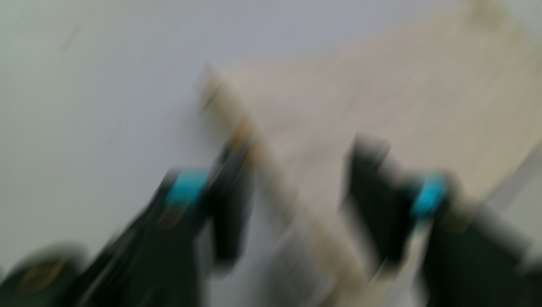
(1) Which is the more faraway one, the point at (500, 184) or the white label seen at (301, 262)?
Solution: The point at (500, 184).
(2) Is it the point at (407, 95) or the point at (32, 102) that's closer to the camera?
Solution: The point at (32, 102).
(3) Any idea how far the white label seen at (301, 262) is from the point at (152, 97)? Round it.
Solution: Around 13 cm.
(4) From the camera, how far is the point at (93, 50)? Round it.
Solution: Around 19 cm.
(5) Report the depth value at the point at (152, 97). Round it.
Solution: Around 17 cm.
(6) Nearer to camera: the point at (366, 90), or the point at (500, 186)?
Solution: The point at (500, 186).
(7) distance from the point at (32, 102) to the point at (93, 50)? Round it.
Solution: Around 5 cm.
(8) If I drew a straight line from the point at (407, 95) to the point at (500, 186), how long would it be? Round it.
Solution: Around 8 cm.
